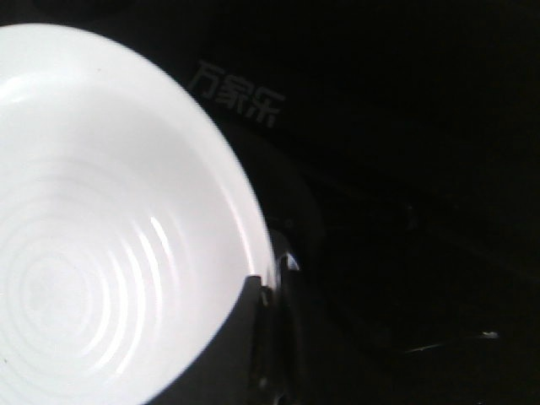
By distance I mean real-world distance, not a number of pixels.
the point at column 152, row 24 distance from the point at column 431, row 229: 6.0 in
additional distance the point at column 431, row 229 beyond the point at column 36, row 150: 1.2 in
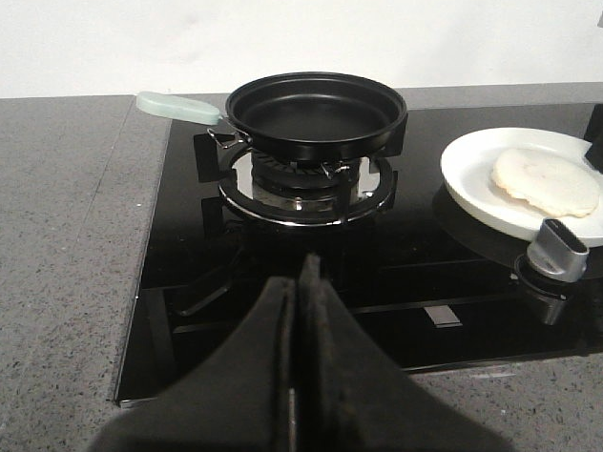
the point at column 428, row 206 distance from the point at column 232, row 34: 15.3 in
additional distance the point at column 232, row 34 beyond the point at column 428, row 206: 7.9 in
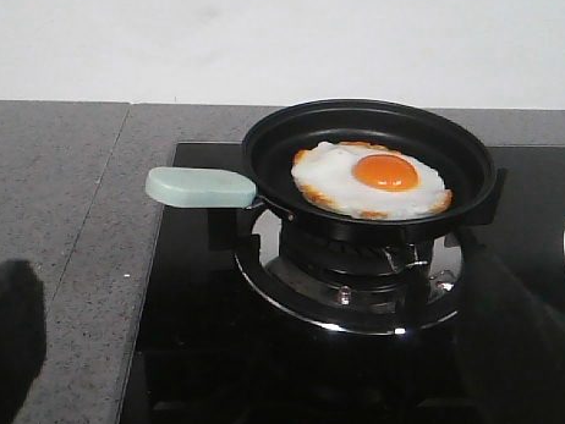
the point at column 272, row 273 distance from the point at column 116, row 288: 4.2 in
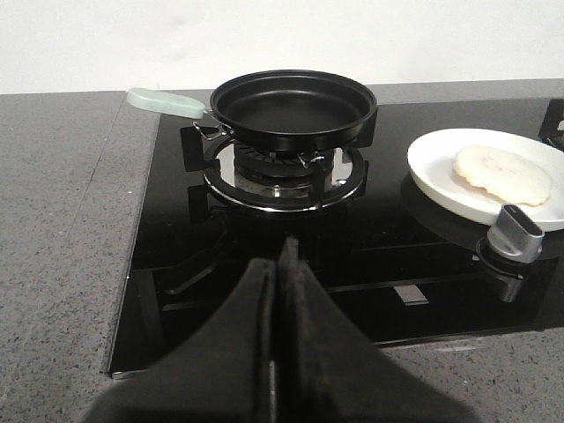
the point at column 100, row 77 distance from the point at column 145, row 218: 14.4 in
